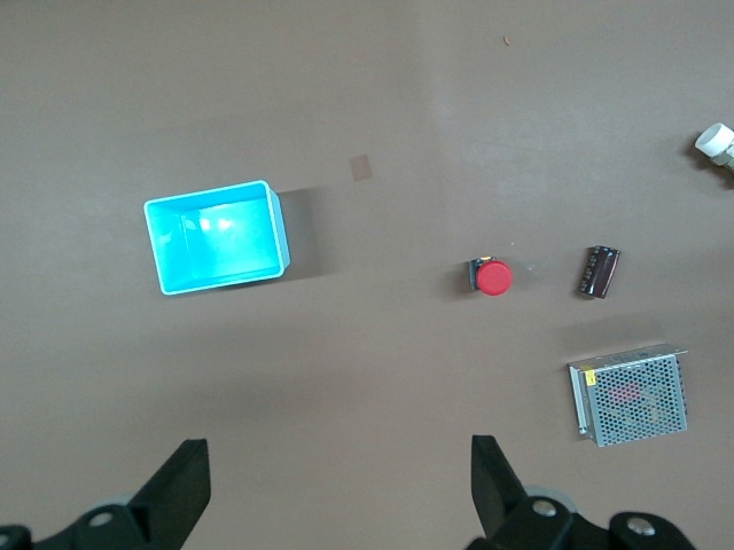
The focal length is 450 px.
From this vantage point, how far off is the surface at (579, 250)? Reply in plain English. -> Seen from the camera, the surface at (579, 250) lies at a depth of 554 millimetres.
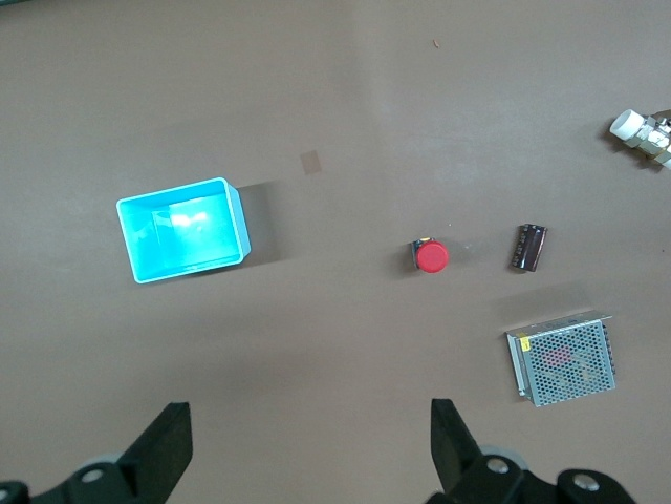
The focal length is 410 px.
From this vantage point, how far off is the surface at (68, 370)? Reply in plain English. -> Seen from the camera, the surface at (68, 370) lies at a depth of 601 millimetres.
